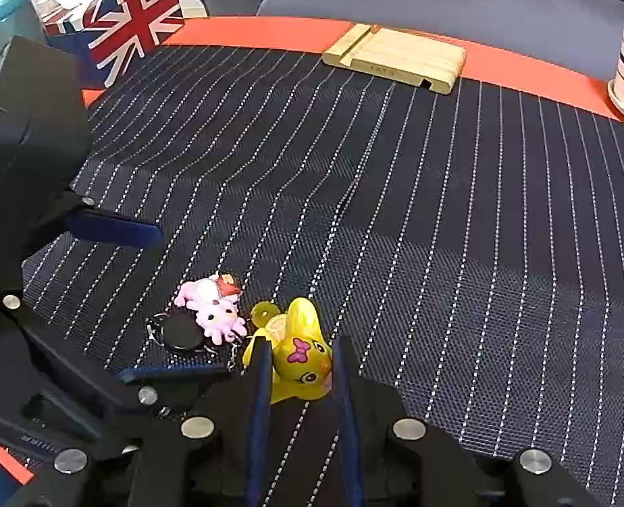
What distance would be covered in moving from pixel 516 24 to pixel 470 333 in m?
0.537

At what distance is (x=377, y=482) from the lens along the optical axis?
0.230 ft

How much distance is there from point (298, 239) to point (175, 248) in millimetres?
81

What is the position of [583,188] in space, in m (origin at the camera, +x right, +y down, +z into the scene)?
(0.211, -0.050, 0.271)

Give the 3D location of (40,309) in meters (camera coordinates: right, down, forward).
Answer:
(-0.187, 0.039, 0.242)

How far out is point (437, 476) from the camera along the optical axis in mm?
65

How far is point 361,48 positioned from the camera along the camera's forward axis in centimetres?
37.8

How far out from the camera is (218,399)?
0.299ft

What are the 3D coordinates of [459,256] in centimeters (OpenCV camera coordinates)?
(9.0, 0.2, 24.3)

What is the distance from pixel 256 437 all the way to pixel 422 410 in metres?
0.138

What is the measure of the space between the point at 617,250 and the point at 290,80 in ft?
1.027

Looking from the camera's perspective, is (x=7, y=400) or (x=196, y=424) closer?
(x=196, y=424)

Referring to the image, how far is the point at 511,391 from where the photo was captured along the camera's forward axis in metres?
0.194

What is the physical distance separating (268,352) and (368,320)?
121 mm

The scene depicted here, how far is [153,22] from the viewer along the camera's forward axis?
425mm

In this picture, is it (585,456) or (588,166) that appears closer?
(585,456)

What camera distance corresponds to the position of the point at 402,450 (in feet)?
0.245

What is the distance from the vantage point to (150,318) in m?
0.233

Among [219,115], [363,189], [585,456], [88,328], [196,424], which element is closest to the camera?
[196,424]

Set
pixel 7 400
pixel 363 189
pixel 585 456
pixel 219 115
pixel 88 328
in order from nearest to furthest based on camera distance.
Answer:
1. pixel 7 400
2. pixel 585 456
3. pixel 88 328
4. pixel 363 189
5. pixel 219 115

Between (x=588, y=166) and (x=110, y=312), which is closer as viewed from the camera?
(x=110, y=312)

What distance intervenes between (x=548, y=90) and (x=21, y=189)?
43.4 cm

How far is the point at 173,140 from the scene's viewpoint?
13.04 inches
